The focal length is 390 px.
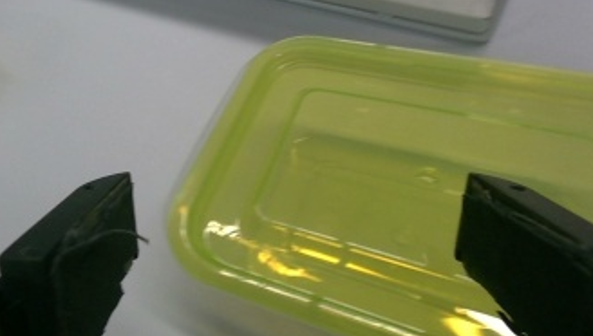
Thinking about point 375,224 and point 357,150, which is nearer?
point 375,224

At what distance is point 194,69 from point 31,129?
0.105 meters

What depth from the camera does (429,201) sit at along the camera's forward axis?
0.178 m

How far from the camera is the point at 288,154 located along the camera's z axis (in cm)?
19.7

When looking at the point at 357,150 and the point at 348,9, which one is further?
the point at 348,9

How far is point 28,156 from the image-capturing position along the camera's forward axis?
0.211 meters

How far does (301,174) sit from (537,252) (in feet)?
0.404

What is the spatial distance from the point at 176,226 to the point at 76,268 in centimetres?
11.0

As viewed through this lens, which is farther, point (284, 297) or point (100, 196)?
point (284, 297)

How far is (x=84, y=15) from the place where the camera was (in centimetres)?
28.1

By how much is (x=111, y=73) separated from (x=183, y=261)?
14.6 centimetres

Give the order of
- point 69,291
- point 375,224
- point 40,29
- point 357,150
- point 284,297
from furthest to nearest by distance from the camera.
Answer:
point 40,29 > point 357,150 > point 375,224 > point 284,297 > point 69,291

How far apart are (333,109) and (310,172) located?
0.041 meters

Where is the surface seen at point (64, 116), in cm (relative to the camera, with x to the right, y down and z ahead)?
(-14.1, -3.1, 22.5)

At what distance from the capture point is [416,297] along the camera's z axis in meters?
0.157

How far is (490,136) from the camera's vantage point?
0.195m

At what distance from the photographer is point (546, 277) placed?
0.074m

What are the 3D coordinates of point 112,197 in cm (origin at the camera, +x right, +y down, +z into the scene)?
(-3.8, 0.6, 7.9)

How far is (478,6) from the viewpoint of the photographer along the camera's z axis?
0.225 metres

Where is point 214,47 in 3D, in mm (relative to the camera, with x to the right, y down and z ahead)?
(-53, -77, 246)

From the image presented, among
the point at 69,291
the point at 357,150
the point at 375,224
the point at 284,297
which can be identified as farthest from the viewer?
the point at 357,150

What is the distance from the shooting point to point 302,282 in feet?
0.532

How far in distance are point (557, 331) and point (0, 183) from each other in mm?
247
